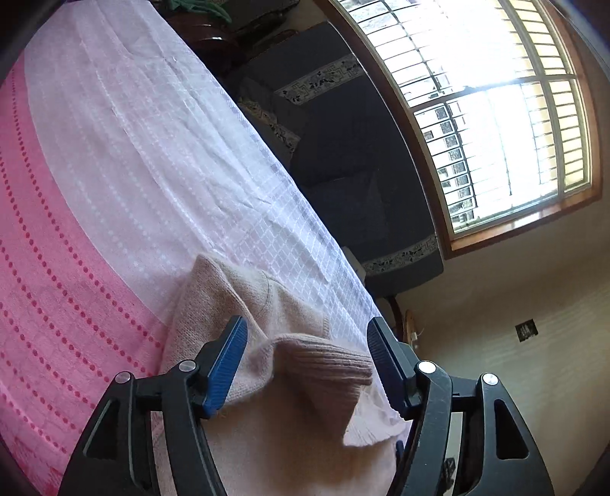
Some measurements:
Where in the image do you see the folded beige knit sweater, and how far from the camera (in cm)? [243, 305], 15.0 cm
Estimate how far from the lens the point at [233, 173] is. About 22.6 cm from the camera.
